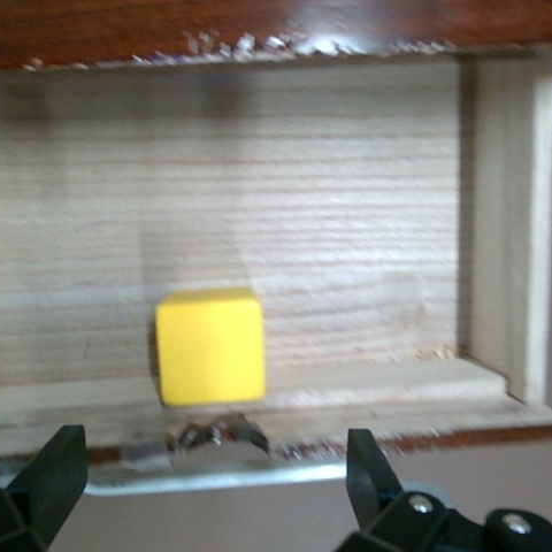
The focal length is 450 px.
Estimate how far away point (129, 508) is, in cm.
27.7
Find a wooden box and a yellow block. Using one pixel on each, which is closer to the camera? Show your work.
Wooden box: at (376, 194), depth ~ 25.2 cm
Yellow block: at (209, 328), depth ~ 20.5 cm
Compare the depths: 20.5 < 25.2
Closer to the camera: yellow block
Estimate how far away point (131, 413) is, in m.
0.214
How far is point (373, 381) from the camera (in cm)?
23.5
